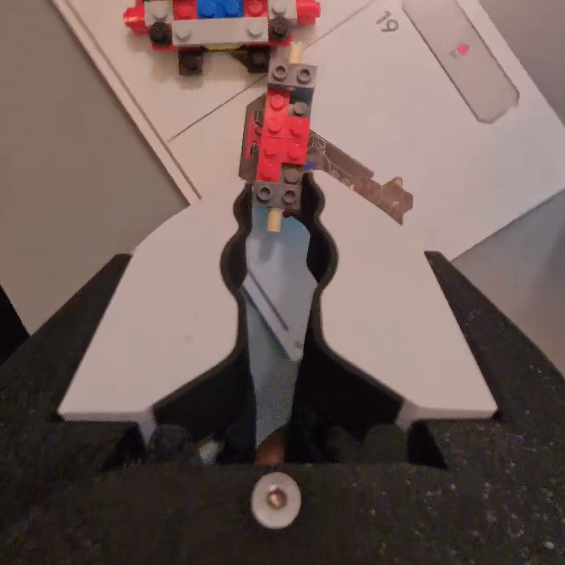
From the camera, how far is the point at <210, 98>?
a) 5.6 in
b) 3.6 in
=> a
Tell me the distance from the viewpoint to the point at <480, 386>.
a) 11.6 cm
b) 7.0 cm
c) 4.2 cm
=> b
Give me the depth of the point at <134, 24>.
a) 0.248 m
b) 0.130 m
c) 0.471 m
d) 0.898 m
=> b
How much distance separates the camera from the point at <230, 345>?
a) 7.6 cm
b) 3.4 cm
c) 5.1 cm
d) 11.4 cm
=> a
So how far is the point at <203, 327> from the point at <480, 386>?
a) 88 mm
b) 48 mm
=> b
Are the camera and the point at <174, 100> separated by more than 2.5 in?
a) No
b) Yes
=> b
